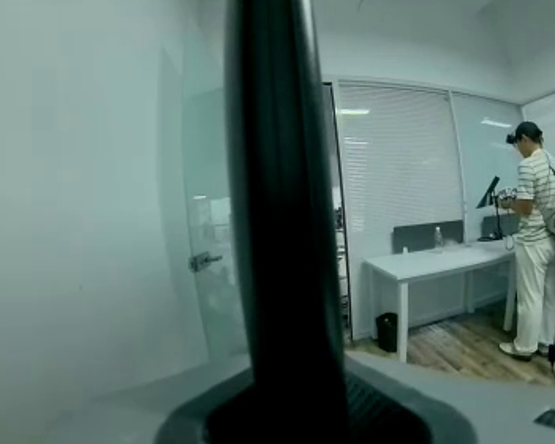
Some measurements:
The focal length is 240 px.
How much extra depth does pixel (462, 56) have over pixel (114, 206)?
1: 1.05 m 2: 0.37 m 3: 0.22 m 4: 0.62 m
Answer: 1
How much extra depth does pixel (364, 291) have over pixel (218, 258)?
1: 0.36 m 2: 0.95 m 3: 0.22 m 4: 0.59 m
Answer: 4
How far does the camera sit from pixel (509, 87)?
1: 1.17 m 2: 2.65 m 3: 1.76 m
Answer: 3
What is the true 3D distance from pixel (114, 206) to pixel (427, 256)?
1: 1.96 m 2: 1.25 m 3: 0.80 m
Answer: 1
